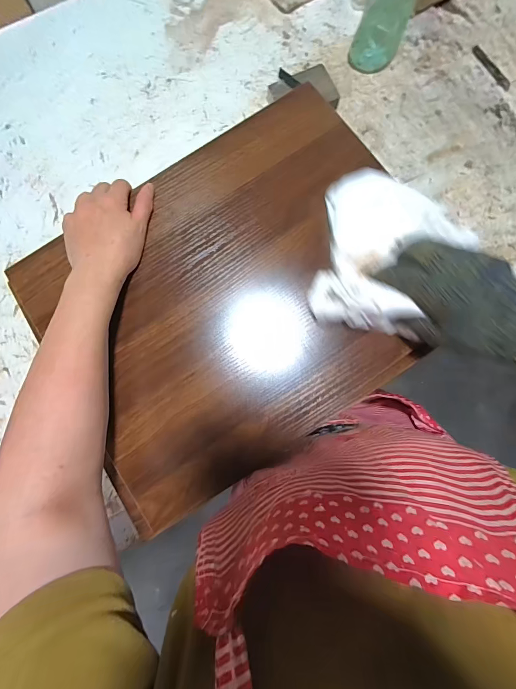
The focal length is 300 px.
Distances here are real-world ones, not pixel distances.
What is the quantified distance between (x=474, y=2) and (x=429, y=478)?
83.6cm

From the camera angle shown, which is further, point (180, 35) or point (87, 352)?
point (180, 35)

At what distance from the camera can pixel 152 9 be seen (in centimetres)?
49.6

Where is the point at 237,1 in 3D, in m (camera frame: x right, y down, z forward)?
(-0.039, -0.615, 0.508)

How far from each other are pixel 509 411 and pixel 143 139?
5.188 feet

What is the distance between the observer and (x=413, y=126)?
1.612ft

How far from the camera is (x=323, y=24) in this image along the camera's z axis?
0.509m

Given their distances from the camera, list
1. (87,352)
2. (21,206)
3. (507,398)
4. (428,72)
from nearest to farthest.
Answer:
1. (87,352)
2. (21,206)
3. (428,72)
4. (507,398)

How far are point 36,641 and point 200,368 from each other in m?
0.212

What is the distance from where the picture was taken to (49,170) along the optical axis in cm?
46.8

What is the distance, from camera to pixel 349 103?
494 mm

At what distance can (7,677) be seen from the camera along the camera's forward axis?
0.150m

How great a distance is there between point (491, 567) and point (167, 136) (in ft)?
2.038

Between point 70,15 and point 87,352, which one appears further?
point 70,15

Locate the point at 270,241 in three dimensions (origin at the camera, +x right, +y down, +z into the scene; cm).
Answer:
(1.3, -11.7, 33.5)

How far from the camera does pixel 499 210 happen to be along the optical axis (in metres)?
0.479

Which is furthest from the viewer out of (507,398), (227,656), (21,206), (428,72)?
(507,398)

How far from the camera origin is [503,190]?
1.585ft

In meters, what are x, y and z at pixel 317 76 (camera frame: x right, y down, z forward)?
(0.096, -0.440, 0.476)

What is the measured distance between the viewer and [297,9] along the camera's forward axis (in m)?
0.510

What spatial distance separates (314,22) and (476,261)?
56.2 centimetres

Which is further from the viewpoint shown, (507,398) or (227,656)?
(507,398)

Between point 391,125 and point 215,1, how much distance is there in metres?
0.391
